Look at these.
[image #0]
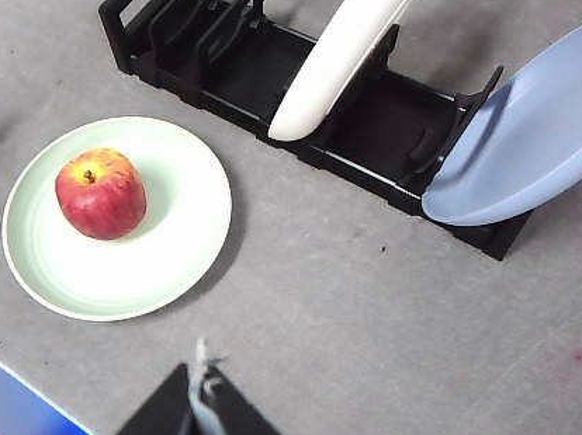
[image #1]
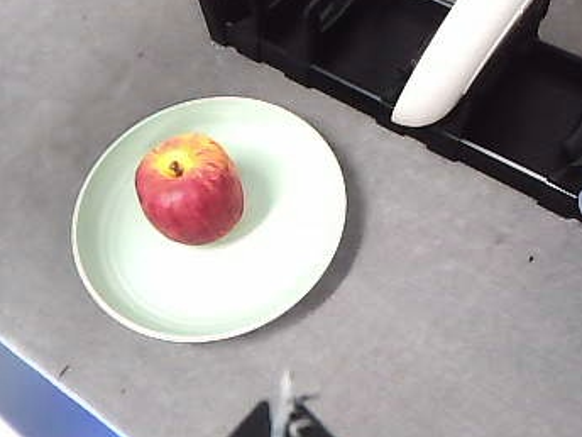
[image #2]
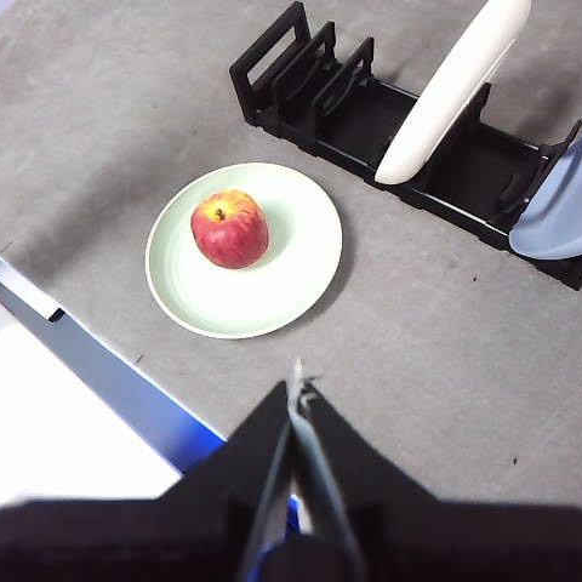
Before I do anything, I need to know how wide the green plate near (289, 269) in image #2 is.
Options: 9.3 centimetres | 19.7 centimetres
19.7 centimetres
